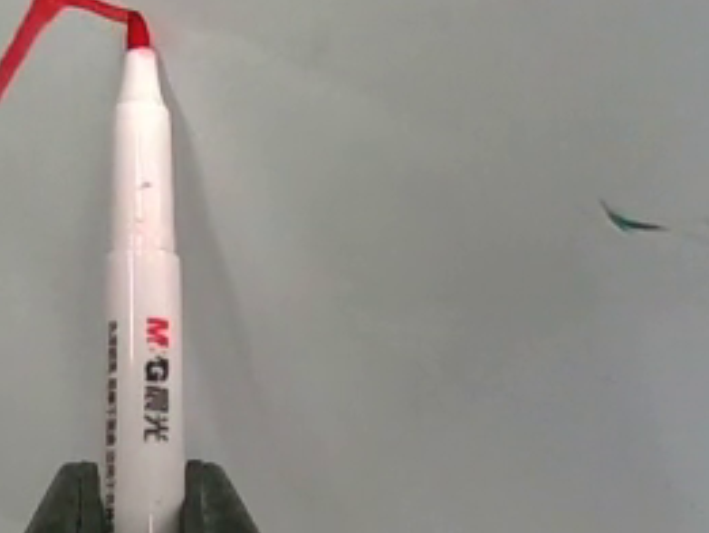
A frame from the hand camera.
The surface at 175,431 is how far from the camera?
12 cm

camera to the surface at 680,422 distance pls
14 cm

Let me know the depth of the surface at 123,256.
13 cm

